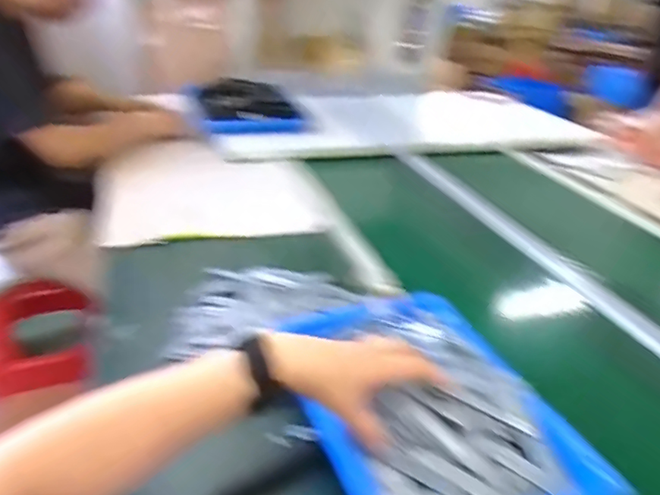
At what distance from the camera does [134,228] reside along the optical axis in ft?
4.484

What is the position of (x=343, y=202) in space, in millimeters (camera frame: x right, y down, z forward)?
(41, -138, 1654)

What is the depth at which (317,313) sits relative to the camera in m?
0.686

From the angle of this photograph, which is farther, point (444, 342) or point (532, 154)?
point (532, 154)

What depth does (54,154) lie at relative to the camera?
3.878ft

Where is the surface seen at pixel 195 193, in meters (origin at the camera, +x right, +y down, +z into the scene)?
(-0.348, -0.140, 1.395)

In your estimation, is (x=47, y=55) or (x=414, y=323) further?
(x=47, y=55)

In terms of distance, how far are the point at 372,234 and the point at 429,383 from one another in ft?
4.399

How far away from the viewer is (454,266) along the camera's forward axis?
6.700 feet

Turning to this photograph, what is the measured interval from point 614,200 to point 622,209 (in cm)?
3.8

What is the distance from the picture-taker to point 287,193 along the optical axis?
1.532m

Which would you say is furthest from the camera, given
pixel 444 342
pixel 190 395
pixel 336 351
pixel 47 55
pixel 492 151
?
pixel 492 151

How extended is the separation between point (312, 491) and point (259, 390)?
184 millimetres

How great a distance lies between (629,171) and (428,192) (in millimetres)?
579

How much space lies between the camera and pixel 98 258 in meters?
1.286

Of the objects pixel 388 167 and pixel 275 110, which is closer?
pixel 275 110

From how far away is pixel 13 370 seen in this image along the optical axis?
1498 millimetres

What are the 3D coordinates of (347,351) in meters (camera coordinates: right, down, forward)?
(0.014, 0.086, 0.449)

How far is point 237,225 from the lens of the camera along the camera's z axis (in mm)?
1540

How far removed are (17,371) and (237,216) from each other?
2.454 feet

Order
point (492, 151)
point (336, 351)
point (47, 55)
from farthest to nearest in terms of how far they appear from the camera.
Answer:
point (492, 151) → point (47, 55) → point (336, 351)

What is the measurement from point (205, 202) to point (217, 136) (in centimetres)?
18.4

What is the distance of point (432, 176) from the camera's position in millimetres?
1628
